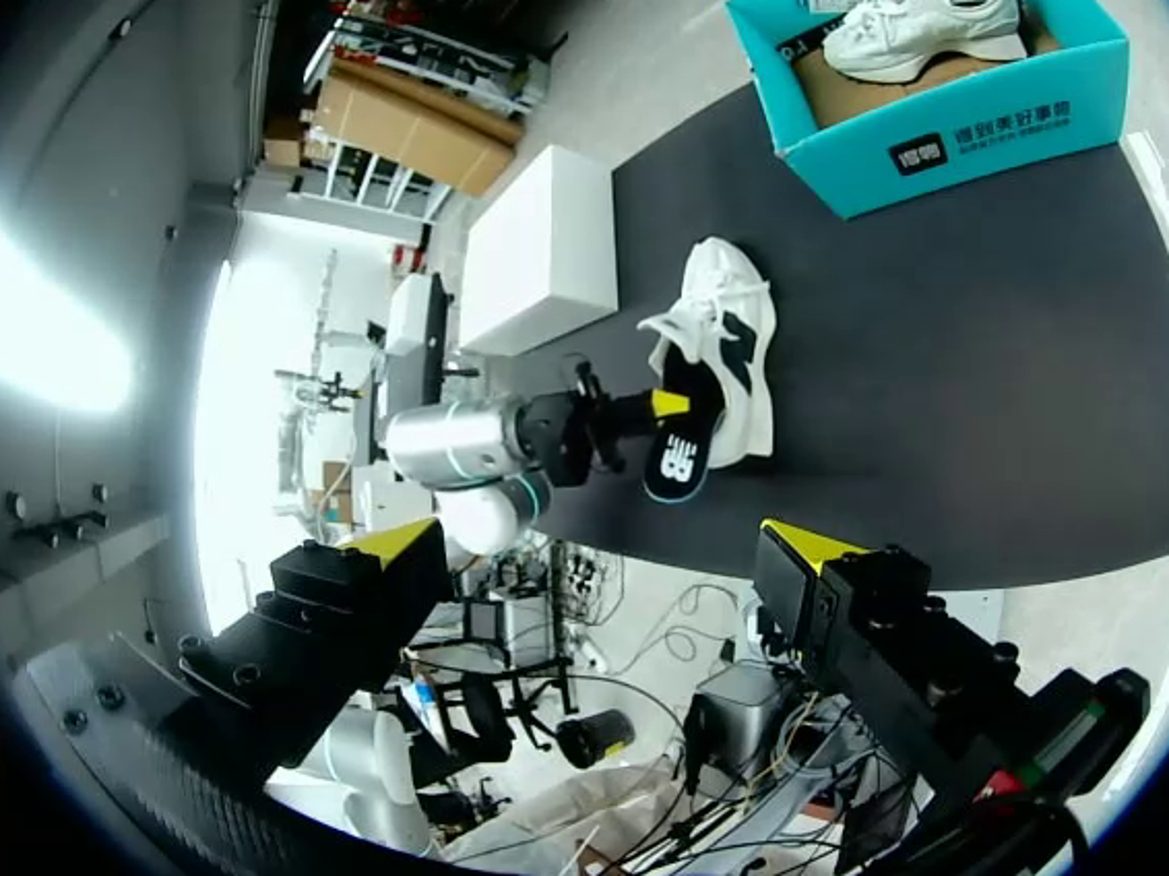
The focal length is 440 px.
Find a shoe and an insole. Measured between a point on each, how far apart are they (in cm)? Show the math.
Shoe: pixel (717, 329), depth ≈ 47.7 cm
Insole: pixel (680, 449), depth ≈ 44.4 cm
Offset across the image ≈ 13.6 cm
Depth offset = 47.7 − 44.4 = 3.3 cm
Straight-line distance = √(offset across the image² + depth offset²) = √(13.6² + 3.3²) = 14.0 cm
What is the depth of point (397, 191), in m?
4.119
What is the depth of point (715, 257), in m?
0.497
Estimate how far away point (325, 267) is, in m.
3.697
